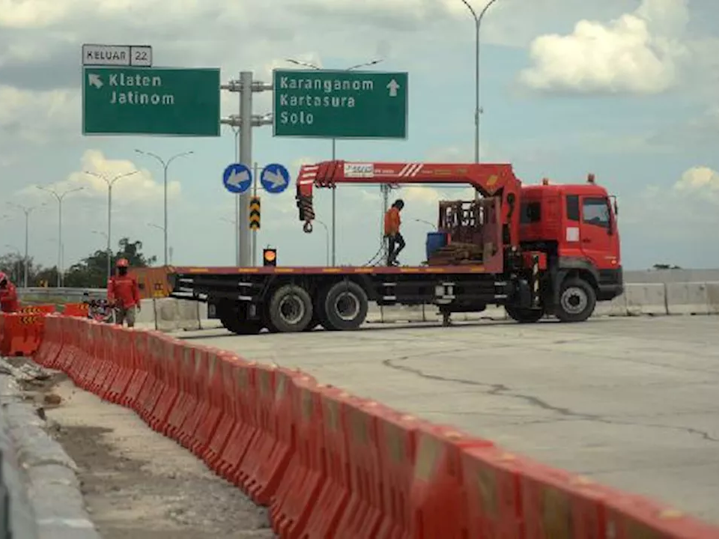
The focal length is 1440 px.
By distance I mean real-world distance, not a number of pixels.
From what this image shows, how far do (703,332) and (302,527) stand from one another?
20976 millimetres

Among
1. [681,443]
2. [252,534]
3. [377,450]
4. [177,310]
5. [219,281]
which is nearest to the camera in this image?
[377,450]

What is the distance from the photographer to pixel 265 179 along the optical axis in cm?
3427

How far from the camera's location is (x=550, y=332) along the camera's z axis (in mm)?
28512

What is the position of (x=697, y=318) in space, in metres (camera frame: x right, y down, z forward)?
(8.30, 1.20, 35.43)

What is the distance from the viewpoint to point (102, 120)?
115 ft

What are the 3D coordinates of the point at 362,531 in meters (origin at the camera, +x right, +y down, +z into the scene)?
(0.02, 1.27, 6.98)

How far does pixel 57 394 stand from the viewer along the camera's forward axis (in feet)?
60.5

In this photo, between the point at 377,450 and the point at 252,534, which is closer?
the point at 377,450

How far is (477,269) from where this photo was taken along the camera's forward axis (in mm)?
31649

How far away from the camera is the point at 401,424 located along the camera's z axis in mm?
6462

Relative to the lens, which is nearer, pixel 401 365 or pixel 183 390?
pixel 183 390

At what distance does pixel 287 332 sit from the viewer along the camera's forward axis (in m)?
29.8

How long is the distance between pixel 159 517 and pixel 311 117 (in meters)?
28.1

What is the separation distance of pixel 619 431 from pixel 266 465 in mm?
4093

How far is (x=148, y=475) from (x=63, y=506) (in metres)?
2.46

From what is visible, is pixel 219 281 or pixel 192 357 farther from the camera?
pixel 219 281

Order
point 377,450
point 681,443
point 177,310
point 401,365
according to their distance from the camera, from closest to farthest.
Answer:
1. point 377,450
2. point 681,443
3. point 401,365
4. point 177,310

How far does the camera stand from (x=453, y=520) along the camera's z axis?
5634 mm

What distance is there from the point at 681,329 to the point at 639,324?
2.71m

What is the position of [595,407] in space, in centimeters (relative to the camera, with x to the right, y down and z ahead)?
(235, 138, 1441)

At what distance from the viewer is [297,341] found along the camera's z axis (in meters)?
26.6

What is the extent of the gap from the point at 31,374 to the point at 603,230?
15.6 m
